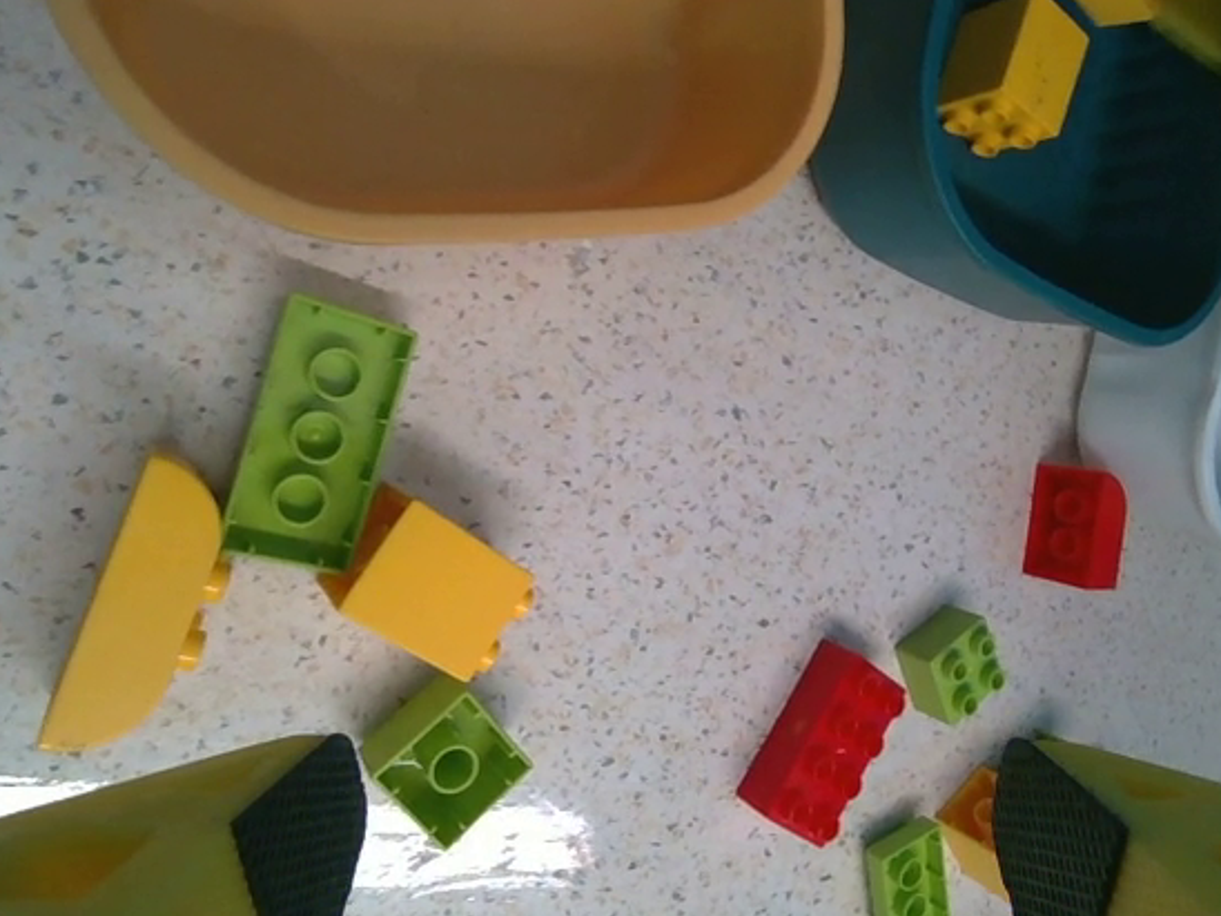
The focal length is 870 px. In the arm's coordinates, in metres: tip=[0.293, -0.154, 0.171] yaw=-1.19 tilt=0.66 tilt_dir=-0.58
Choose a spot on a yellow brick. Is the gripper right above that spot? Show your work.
Yellow brick: pixel (426, 582)
Spot straight below the gripper: (383, 560)
Error right in the picture ≈ 0.009 m
Error up in the picture ≈ -0.006 m
Picture right, in the arm's axes = (cos(yaw), sin(yaw)) = (cos(-1.19), sin(-1.19)) = (0.372, -0.928)
Picture up, in the arm's axes = (-sin(yaw), cos(yaw)) = (0.928, 0.372)
Move = error right × picture right + error up × picture up = 0.009 × (0.372, -0.928) + (-0.006) × (0.928, 0.372) = (-0.002, -0.011) m
Target = tip + move = (0.293, -0.154) + (-0.002, -0.011) = (0.291, -0.165) m
Distance to move = √((-0.002)² + (-0.011)²) = 0.011 m
Lined up (within 0.02 m)? 0.011 < 0.02, so yes
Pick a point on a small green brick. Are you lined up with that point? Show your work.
Small green brick: pixel (950, 654)
Spot straight below the gripper: (383, 560)
Error right in the picture ≈ 0.207 m
Error up in the picture ≈ -0.061 m
Picture right, in the arm's axes = (cos(yaw), sin(yaw)) = (cos(-1.19), sin(-1.19)) = (0.372, -0.928)
Picture up, in the arm's axes = (-sin(yaw), cos(yaw)) = (0.928, 0.372)
Move = error right × picture right + error up × picture up = 0.207 × (0.372, -0.928) + (-0.061) × (0.928, 0.372) = (0.020, -0.215) m
Target = tip + move = (0.293, -0.154) + (0.020, -0.215) = (0.313, -0.369) m
Distance to move = √(0.020² + (-0.215)²) = 0.216 m
Lined up (within 0.02 m)? 0.216 ≥ 0.02, so no
